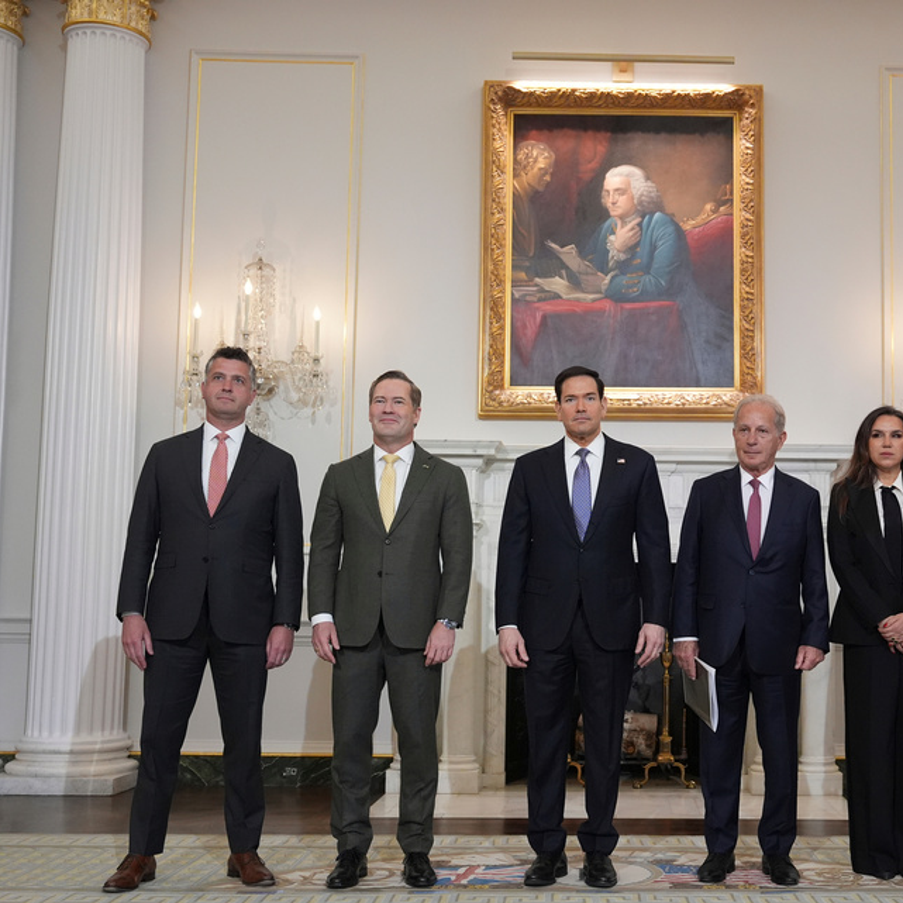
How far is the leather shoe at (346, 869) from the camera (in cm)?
460.5
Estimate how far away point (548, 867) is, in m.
4.681
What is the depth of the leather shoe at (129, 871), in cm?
458.3
